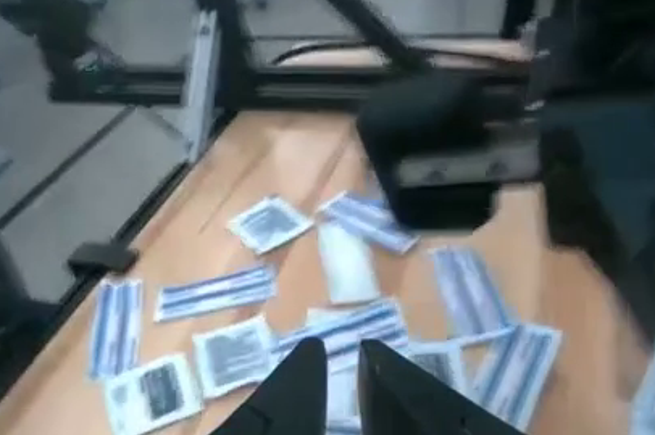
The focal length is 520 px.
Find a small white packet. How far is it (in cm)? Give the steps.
Position in the image: (154, 398)
Endpoints: (108, 414), (192, 380)
Size in the image = √((192 - 108)² + (414 - 380)²) = 91 px
True size ≈ 5.6 cm
Distance = focal length · true size / size in the image = 520 · 5.6 / 91 = 32.0 cm
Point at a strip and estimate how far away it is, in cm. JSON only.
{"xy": [479, 314], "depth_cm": 34.2}
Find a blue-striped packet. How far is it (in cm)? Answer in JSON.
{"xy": [118, 308], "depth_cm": 39.5}
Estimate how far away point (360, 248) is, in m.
0.403
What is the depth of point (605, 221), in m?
0.138
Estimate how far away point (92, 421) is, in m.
0.328
